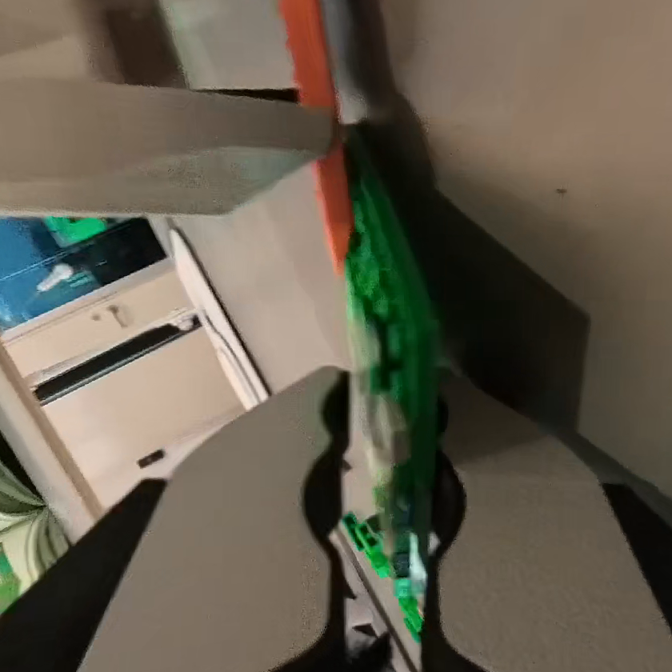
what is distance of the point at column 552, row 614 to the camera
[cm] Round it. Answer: 7
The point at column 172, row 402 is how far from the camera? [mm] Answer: 3873
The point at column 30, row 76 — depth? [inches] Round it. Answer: 3
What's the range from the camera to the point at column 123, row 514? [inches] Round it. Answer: 3
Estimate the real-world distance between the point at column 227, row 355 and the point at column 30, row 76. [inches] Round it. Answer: 17
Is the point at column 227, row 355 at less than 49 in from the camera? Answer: Yes
